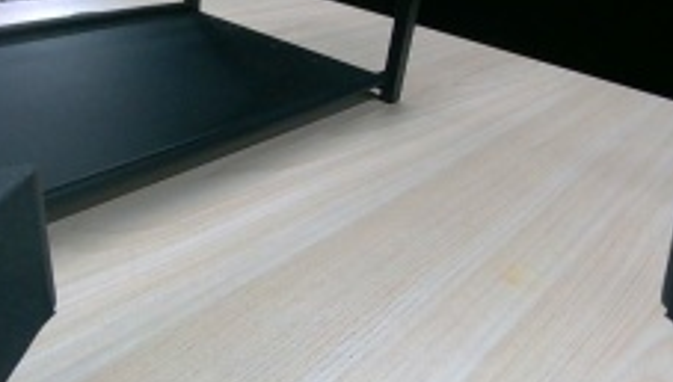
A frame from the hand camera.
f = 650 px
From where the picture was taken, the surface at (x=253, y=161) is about thirty-one centimetres away.
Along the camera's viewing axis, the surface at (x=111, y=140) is thirty centimetres out.
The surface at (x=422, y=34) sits fifty-seven centimetres from the camera.
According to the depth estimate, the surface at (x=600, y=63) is one hundred nine centimetres from the camera.
